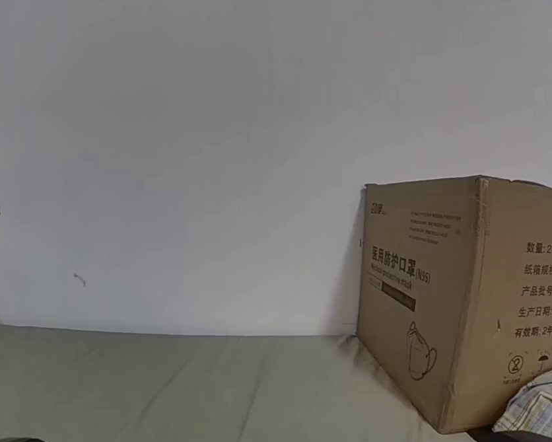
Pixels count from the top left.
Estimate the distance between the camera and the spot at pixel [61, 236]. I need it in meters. 1.100 m
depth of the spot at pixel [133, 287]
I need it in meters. 1.134 m
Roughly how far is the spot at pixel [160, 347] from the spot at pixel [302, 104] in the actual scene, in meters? 0.857 m
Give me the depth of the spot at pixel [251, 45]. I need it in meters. 1.132 m
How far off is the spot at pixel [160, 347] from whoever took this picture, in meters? 1.009 m
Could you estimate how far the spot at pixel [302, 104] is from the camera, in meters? 1.159 m
